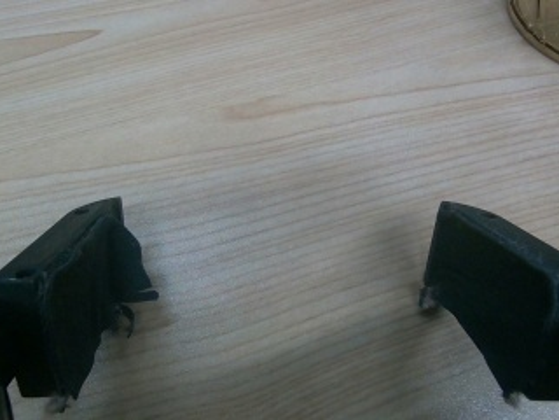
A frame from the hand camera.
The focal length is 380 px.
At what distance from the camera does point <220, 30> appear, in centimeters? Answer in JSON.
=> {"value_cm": 14.4}
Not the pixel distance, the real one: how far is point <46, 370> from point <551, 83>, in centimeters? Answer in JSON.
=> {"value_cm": 17.8}
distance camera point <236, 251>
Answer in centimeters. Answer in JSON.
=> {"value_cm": 10.7}
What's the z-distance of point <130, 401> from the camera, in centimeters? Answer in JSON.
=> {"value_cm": 8.7}
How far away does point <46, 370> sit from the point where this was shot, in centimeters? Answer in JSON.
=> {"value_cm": 5.9}
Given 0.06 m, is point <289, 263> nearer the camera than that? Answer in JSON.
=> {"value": false}
